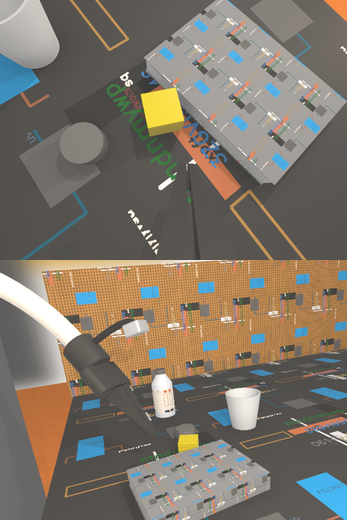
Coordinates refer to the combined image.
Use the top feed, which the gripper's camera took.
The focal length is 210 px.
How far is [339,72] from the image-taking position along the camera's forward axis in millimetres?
296

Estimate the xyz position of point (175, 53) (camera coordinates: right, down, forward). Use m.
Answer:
(0.002, -0.090, 0.254)

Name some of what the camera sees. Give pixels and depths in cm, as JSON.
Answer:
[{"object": "cylinder", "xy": [84, 143], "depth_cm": 23.1}, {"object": "cube", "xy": [162, 111], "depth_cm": 22.7}, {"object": "book", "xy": [244, 89], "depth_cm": 24.7}, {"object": "cup", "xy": [27, 33], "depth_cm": 21.6}]

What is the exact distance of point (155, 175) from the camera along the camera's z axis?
249 millimetres

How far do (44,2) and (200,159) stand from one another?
0.992ft

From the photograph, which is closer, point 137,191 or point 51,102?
point 137,191

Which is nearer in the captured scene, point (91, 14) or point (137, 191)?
point (137, 191)

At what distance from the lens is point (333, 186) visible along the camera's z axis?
0.257 meters

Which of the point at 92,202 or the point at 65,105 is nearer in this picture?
the point at 92,202

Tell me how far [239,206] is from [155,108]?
0.146 metres

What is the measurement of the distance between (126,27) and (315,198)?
324mm

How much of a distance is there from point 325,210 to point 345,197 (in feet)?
0.104

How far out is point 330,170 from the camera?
0.857ft

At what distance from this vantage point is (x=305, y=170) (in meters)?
0.260

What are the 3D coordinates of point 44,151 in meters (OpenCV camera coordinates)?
(-0.149, 0.025, 0.248)

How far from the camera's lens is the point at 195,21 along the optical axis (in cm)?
26.7

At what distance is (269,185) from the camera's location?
0.253m

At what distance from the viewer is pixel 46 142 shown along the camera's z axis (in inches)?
9.89
